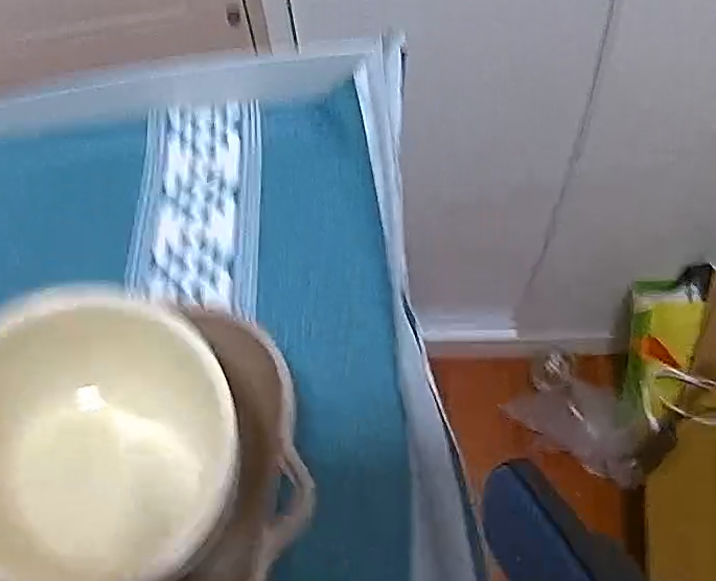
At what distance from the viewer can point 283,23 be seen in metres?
0.54

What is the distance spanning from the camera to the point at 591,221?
2.465 feet

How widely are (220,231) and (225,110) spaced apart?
0.09m

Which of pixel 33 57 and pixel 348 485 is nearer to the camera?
pixel 348 485

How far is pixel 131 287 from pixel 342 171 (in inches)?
5.19

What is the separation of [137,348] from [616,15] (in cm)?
50.8

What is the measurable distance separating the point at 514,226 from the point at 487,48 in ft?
0.87

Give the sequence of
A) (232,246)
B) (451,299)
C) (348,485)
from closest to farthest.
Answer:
(348,485), (232,246), (451,299)

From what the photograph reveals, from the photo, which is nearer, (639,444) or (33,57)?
(639,444)

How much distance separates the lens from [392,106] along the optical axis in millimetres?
314

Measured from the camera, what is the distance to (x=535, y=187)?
714 mm

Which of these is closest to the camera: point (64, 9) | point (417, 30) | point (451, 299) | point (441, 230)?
point (417, 30)

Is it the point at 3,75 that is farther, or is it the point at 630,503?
the point at 3,75

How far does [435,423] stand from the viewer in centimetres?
24.4

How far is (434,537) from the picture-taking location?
0.25 m

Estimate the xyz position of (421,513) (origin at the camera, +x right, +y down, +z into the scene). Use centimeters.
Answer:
(3.0, 9.3, 26.1)

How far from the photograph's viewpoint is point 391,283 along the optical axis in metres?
0.32

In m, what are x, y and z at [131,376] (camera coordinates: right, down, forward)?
(-0.083, 0.033, 0.229)

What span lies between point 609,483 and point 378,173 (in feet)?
2.61

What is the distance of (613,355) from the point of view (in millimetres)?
1024

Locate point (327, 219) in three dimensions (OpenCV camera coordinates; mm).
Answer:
(-16, -37, 342)

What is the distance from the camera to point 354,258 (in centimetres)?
33.0

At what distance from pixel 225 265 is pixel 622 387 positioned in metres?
0.85
